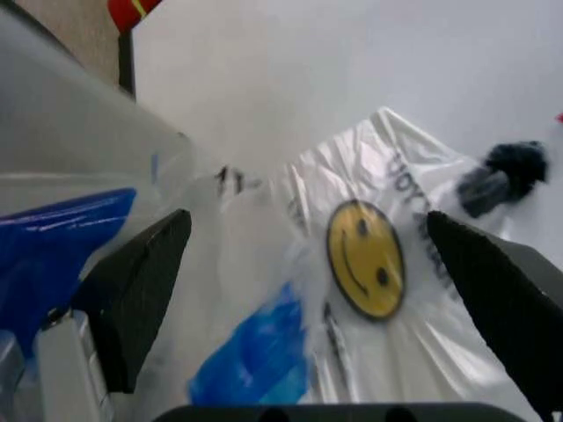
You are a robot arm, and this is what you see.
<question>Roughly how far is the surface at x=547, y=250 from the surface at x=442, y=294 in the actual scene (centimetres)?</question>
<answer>12.2 cm</answer>
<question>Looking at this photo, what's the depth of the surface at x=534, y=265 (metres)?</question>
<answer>0.083 m</answer>
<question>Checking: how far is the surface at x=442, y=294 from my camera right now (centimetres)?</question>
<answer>32.7 cm</answer>
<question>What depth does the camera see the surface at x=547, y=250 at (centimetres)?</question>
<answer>32.0 cm</answer>
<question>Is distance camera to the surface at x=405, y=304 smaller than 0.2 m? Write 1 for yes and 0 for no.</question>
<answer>0</answer>
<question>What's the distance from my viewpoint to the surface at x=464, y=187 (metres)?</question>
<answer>0.341 m</answer>
